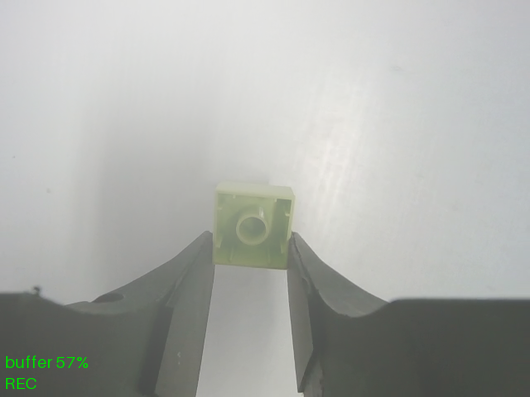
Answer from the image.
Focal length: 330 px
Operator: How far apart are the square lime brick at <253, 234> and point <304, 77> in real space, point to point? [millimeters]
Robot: Around 88mm.
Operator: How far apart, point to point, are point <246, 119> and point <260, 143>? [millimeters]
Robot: Around 14mm.
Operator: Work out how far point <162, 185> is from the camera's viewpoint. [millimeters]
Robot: Around 174mm.
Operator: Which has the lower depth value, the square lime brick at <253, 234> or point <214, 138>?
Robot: The square lime brick at <253, 234>.
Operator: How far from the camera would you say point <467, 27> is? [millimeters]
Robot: Around 166mm.
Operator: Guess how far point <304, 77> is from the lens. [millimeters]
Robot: Around 167mm.
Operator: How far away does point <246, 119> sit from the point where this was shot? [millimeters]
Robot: Around 170mm.
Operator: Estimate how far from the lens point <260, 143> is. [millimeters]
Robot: Around 172mm.
